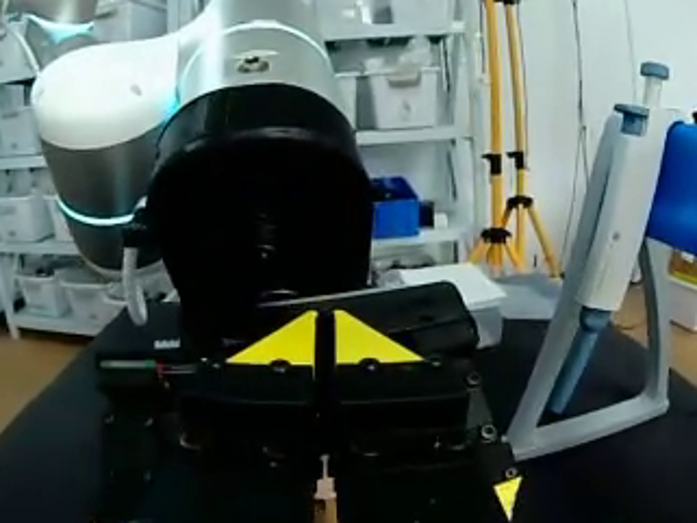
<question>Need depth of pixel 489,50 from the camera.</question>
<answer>1.513 metres</answer>
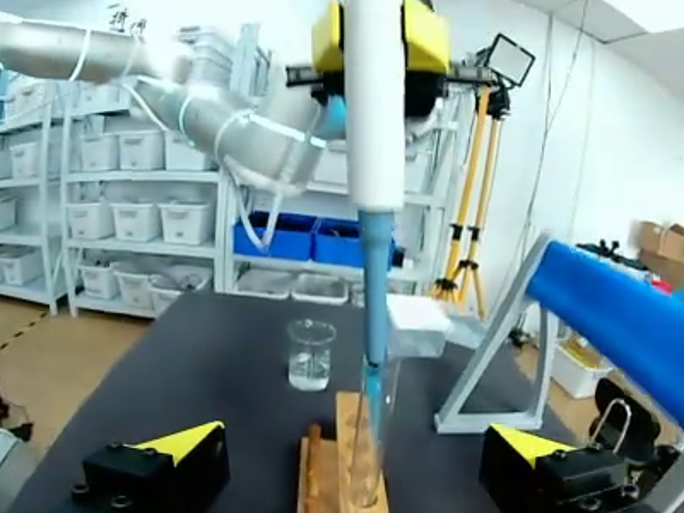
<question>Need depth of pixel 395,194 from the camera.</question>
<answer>0.148 metres</answer>
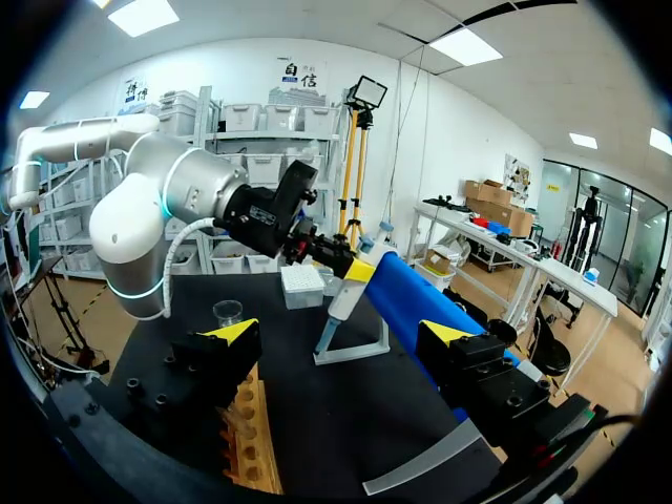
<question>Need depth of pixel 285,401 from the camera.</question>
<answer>0.307 metres</answer>
